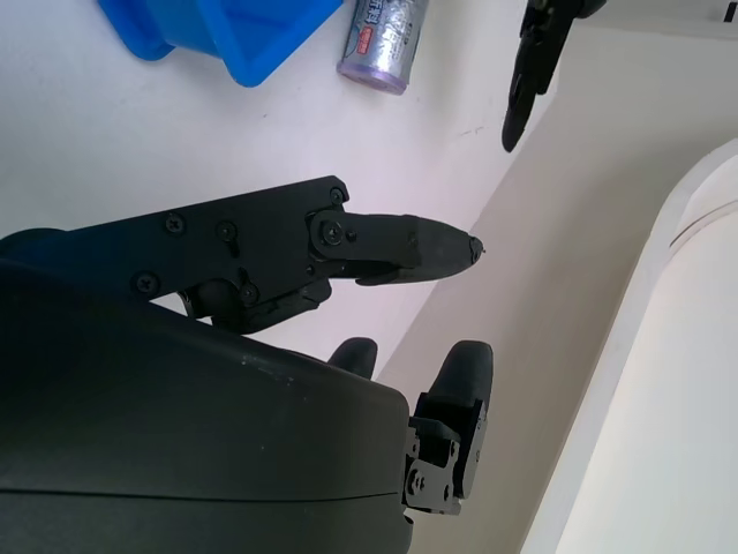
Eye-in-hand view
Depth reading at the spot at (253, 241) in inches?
3.4 in.

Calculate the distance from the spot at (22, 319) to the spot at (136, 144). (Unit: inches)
8.0 in.

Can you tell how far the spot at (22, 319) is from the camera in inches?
1.8 in.

